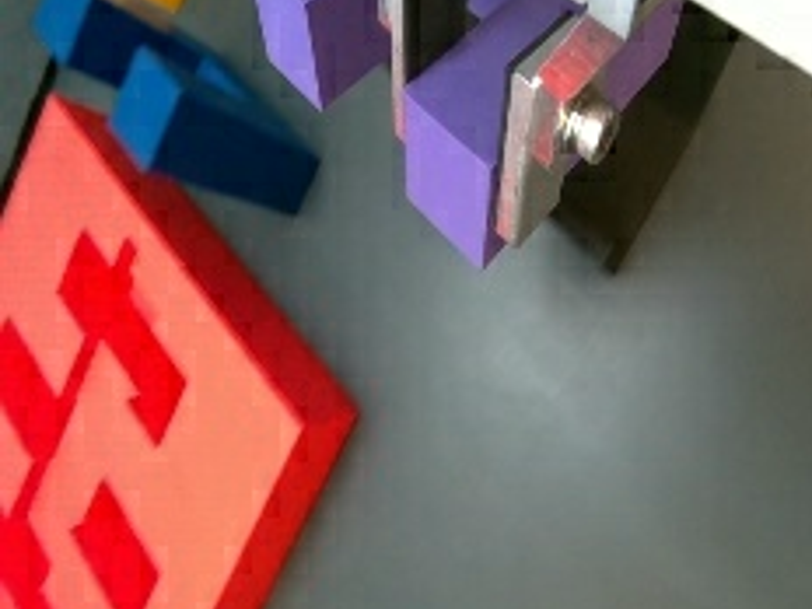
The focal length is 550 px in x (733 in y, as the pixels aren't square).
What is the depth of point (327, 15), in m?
0.17
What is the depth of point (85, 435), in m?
0.31
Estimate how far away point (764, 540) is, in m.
0.22
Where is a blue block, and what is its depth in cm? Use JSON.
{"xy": [204, 127], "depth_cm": 23.8}
